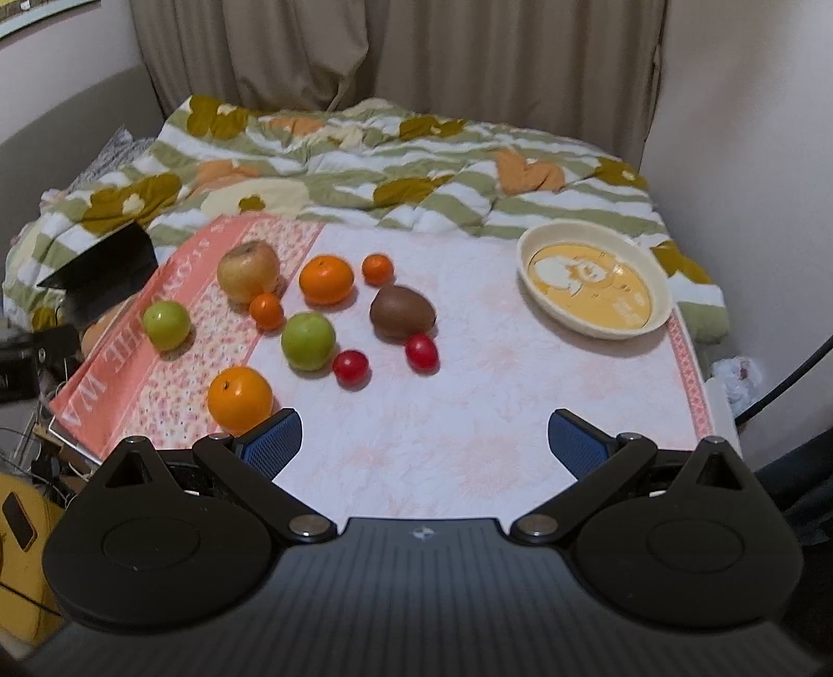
<question>What's the grasp width for the kiwi, in m? A rough figure will do.</question>
<answer>around 0.06 meters</answer>
<question>Compare the bowl with the kiwi: which one is closer to the camera?</question>
<answer>the kiwi</answer>
